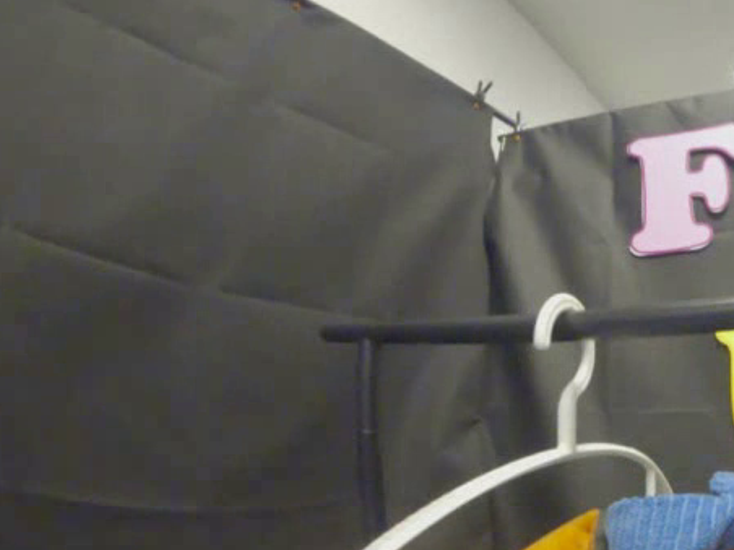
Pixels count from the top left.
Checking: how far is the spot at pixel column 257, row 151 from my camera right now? 949 mm
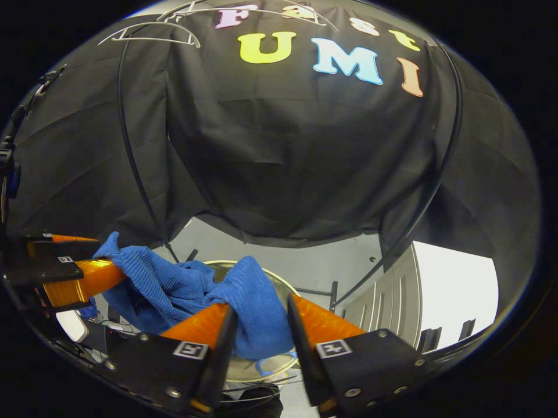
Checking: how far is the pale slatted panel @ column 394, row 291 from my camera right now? 431 mm
